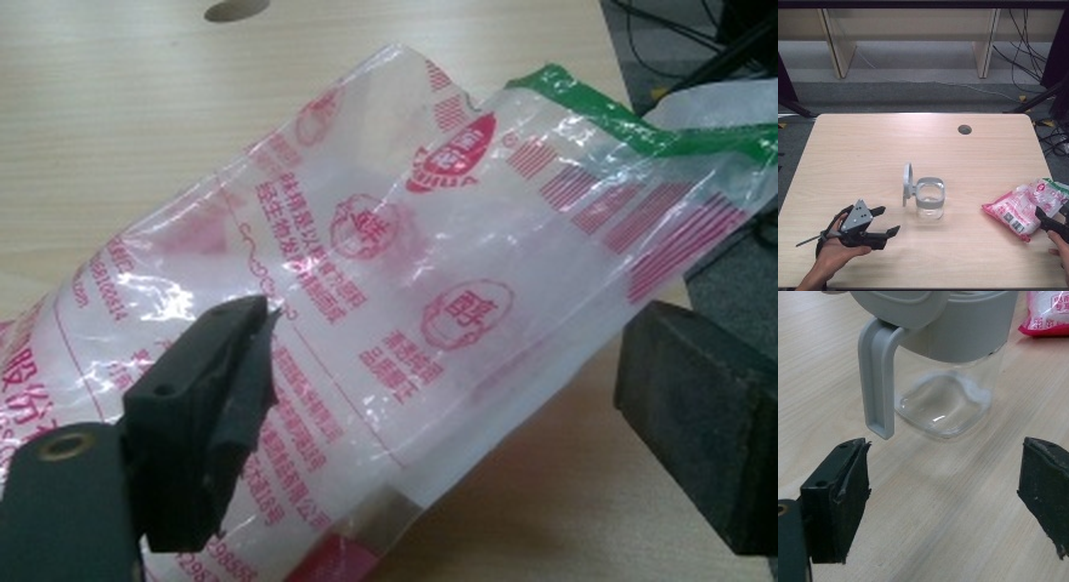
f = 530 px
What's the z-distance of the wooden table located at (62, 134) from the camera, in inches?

About 11.9 in.

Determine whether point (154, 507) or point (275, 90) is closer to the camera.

Point (154, 507).

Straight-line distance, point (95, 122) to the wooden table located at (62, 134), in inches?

About 0.8 in.

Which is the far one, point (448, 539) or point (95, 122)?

Point (95, 122).

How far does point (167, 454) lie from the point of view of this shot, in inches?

About 2.5 in.

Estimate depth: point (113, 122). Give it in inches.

About 11.9 in.

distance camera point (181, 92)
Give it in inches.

About 12.4 in.

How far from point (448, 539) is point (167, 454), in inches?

About 3.6 in.

